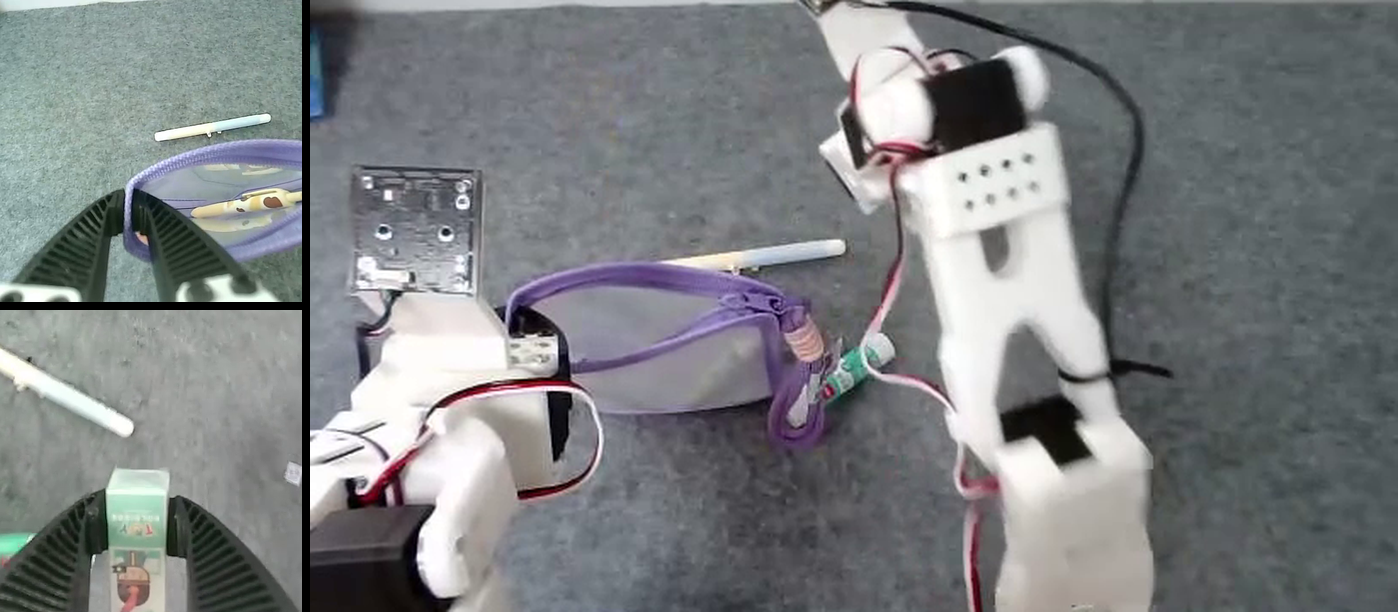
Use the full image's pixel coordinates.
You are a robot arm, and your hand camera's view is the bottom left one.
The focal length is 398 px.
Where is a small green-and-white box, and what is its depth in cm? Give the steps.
Position in the image: (135, 535)
Edges: (109, 560), (164, 562)
Span in pixels = sqrt((164 - 109)**2 + (562 - 560)**2) = 55 px
Physical span ~ 1.8 cm
Distance from the camera = focal length * physical span / span in pixels = 398 * 1.8 / 55 = 13.0 cm
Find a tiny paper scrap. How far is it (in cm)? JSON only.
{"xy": [293, 473], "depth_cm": 29.4}
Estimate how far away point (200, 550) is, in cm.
10.9
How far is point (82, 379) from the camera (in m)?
0.270
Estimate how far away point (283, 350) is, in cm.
29.6
